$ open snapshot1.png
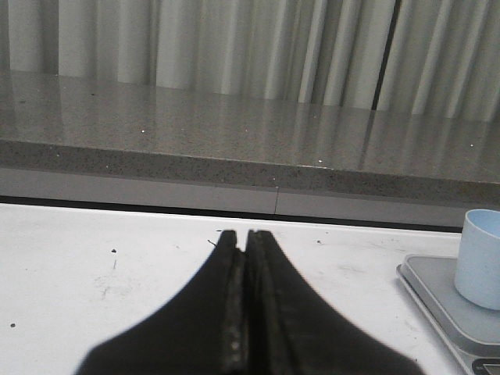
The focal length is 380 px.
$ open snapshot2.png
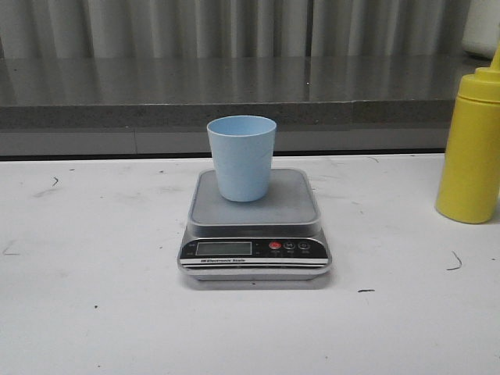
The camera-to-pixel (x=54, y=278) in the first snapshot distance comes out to 41 cm.
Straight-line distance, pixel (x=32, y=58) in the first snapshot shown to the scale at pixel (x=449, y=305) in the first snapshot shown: 116 cm.
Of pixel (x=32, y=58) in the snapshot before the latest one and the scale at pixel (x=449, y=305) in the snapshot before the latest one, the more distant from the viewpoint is pixel (x=32, y=58) in the snapshot before the latest one.
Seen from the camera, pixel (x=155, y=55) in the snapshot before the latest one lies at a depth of 114 cm.
